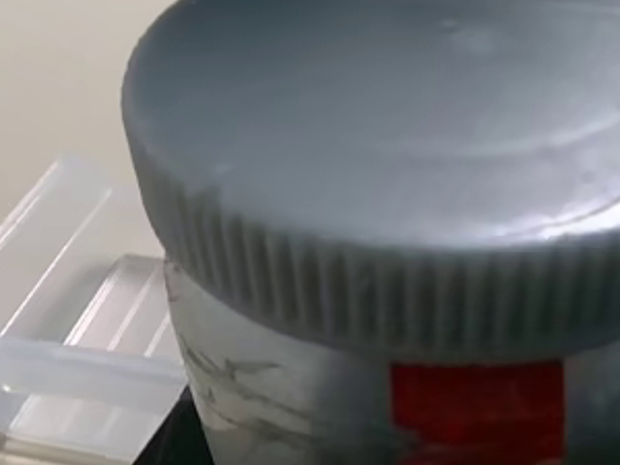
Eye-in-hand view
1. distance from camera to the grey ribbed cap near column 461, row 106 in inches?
about 2.5 in
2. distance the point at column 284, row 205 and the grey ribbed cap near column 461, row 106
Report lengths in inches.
about 0.6 in
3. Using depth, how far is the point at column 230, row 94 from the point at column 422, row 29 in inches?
about 0.7 in
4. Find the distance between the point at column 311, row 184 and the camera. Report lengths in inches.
about 2.3 in
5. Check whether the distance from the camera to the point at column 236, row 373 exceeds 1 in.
yes
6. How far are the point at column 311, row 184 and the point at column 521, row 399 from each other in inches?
about 0.9 in
